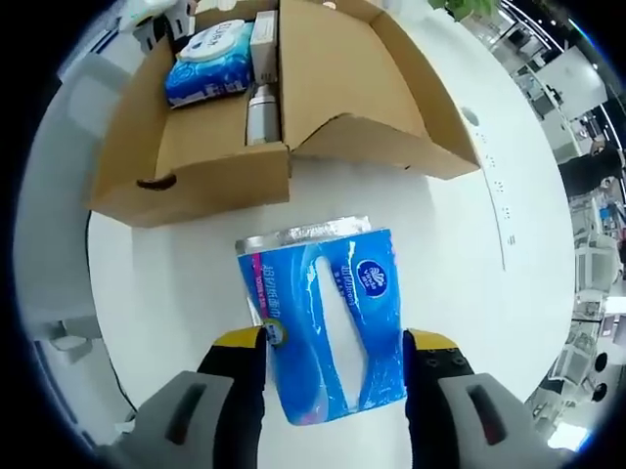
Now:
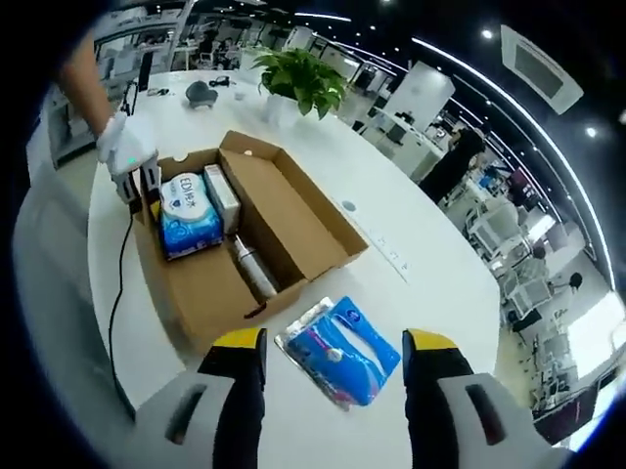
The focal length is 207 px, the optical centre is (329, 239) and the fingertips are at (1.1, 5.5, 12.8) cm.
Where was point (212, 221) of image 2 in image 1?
[229, 60]
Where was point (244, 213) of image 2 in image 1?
[279, 54]
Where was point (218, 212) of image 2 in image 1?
[250, 54]
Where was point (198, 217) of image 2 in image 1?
[209, 55]
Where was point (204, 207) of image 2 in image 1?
[225, 45]
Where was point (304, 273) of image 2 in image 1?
[286, 130]
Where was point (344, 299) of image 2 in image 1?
[381, 233]
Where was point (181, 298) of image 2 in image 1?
[164, 150]
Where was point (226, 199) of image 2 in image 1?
[258, 36]
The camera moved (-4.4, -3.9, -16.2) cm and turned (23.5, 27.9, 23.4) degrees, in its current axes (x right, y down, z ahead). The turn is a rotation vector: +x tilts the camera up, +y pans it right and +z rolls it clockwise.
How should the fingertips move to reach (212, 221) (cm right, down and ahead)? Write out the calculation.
Same point in image 1: (229, 60)
Lens distortion: too large to triangulate
Estimated depth ≈ 26.4 cm
Right of the camera ≈ -17.0 cm
Down from the camera ≈ -2.6 cm
From the fingertips = (right, down, depth) - fingertips = (-17.0, -2.6, 26.4) - (1.1, 5.5, 12.8) = (-18.1, -8.1, 13.6) cm
If I closed now, would that point be between the fingertips? no
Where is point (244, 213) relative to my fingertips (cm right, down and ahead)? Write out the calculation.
Same point in image 1: (279, 54)
Lens distortion: too large to triangulate
Estimated depth ≈ 29.2 cm
Right of the camera ≈ -13.0 cm
Down from the camera ≈ -3.9 cm
From the fingertips = (right, down, depth) - fingertips = (-13.0, -3.9, 29.2) - (1.1, 5.5, 12.8) = (-14.1, -9.4, 16.4) cm
If I closed now, would that point be between the fingertips? no
